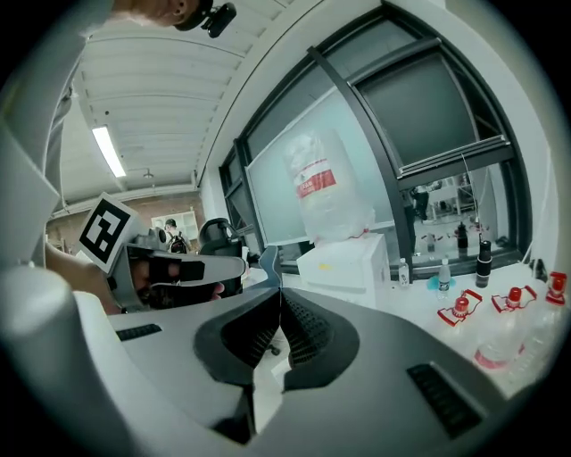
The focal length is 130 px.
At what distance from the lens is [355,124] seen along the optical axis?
80.1 cm

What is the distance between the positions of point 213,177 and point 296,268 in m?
2.43

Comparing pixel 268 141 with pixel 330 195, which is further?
pixel 268 141

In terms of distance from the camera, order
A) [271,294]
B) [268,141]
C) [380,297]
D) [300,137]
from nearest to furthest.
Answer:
1. [271,294]
2. [380,297]
3. [300,137]
4. [268,141]

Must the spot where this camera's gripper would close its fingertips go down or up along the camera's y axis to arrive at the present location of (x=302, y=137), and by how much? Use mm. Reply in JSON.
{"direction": "up", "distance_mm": 382}

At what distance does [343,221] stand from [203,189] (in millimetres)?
3222

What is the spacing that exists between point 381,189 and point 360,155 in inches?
11.46

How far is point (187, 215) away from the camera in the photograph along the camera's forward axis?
9.248ft

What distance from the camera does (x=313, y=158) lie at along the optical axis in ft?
1.45

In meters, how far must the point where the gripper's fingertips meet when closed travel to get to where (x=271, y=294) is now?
0.008

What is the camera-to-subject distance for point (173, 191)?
8.542 ft

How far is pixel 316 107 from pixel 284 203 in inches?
40.95

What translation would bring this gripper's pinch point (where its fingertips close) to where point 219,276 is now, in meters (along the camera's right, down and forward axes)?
(-0.056, -0.003, 0.012)

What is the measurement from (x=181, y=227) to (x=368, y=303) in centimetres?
352.2

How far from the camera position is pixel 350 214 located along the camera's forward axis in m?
0.44

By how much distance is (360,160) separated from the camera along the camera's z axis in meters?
0.86

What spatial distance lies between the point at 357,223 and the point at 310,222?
0.17 metres

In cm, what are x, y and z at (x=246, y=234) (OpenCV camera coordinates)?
(-64.2, 16.0, 227.0)

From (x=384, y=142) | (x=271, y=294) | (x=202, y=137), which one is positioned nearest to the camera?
(x=271, y=294)

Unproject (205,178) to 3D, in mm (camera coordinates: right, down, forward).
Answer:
(-1706, -1007, 2614)

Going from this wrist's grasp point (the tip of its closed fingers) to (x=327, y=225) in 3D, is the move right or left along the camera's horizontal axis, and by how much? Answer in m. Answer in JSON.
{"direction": "right", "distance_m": 0.170}

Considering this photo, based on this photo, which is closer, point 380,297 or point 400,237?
point 380,297

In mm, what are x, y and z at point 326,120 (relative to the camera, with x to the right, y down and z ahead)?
(362, -894, 958)

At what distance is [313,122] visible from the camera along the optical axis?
104.2cm

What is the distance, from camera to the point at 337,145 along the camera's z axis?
436 millimetres

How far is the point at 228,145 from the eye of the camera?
2081 millimetres

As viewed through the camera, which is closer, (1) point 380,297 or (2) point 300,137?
(1) point 380,297
